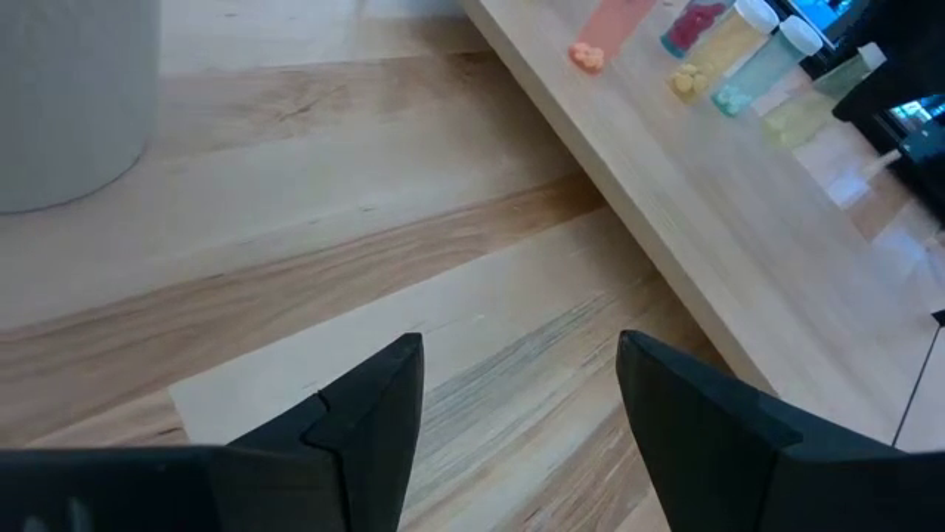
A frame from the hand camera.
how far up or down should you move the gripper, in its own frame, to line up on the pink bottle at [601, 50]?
up 3.2 inches
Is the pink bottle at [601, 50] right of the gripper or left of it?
right
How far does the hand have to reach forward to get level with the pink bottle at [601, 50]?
8.1 inches
